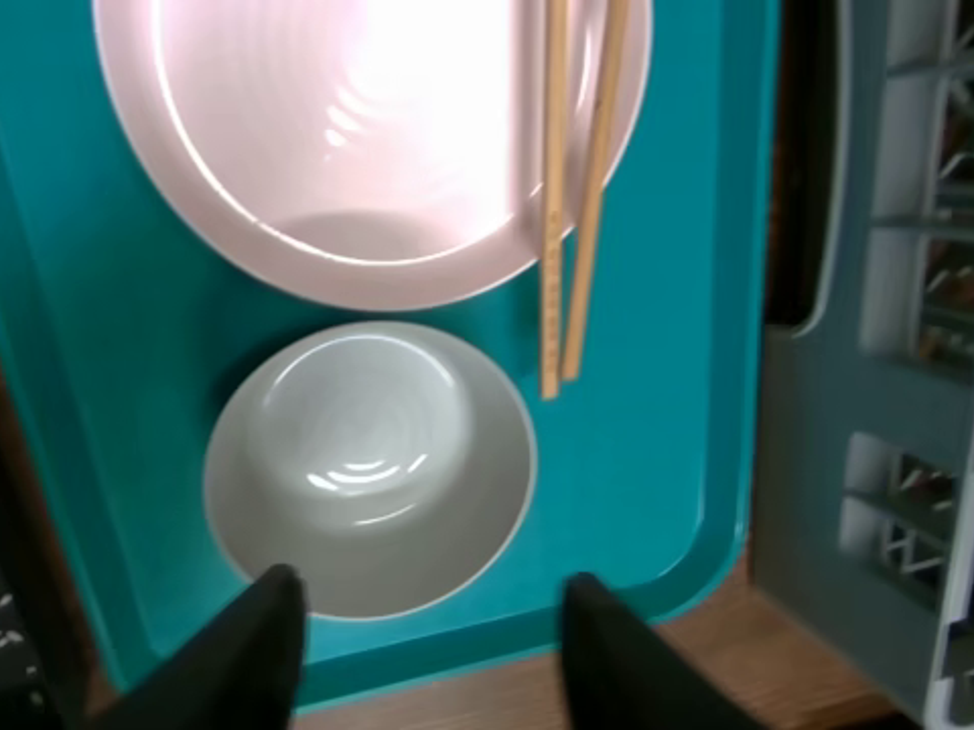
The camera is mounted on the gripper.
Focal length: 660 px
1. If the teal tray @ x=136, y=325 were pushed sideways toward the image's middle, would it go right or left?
Right.
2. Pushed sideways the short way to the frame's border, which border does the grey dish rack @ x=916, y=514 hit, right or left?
Right.
